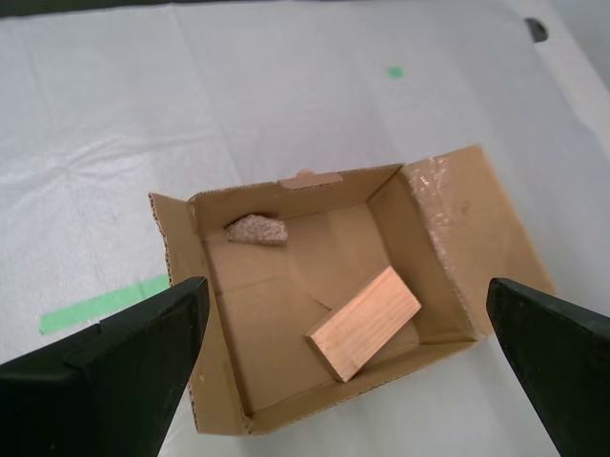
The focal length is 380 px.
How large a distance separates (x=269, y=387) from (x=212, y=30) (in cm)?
47.1

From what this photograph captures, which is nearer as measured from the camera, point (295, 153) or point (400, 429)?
point (400, 429)

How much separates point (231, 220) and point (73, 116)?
0.724ft

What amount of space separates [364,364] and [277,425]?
0.13 metres

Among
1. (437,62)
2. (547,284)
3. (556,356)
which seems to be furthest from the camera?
(437,62)

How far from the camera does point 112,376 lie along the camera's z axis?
6.4cm

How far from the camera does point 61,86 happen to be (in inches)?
17.01

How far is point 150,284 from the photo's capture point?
0.39 m

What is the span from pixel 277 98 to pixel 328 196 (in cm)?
18.0

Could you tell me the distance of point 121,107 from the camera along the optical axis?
445mm

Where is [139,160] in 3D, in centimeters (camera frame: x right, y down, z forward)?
(-20.0, -8.3, 43.1)

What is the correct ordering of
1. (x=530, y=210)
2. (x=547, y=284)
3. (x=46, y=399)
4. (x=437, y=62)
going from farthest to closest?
(x=437, y=62) > (x=530, y=210) > (x=547, y=284) > (x=46, y=399)

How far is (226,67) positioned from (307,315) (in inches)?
13.72

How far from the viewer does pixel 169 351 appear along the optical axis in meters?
0.08

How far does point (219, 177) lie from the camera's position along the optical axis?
45.3 centimetres

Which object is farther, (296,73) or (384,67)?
(384,67)

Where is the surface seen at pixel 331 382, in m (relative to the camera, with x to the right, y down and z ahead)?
(0.020, 0.161, 0.402)

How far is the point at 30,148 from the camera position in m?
0.40

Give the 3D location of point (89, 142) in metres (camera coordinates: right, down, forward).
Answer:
(-0.253, -0.102, 0.421)

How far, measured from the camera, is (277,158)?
48.5 centimetres

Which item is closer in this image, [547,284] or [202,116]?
[547,284]

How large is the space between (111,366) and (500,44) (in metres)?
0.85

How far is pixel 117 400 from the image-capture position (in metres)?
0.07
